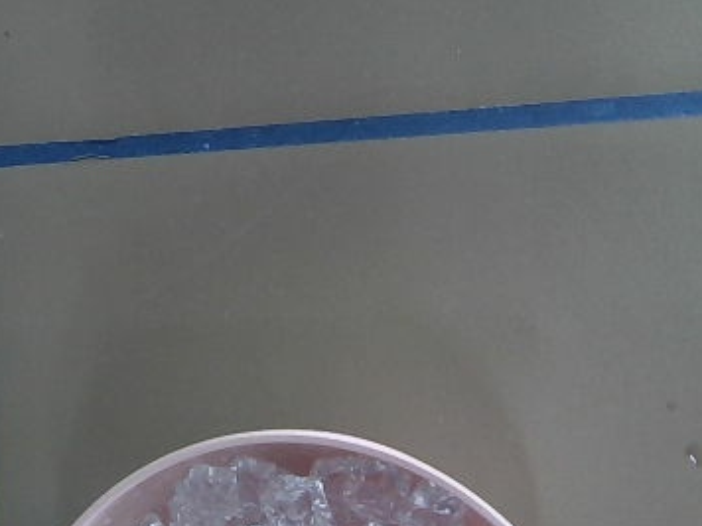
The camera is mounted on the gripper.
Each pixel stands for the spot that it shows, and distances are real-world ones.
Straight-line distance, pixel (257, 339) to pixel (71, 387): 8.9cm.
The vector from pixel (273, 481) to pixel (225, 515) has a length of 2.2cm.
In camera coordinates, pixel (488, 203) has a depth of 39.9cm.
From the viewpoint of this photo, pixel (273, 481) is 36.0cm away.
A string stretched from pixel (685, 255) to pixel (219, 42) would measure 21.7cm.
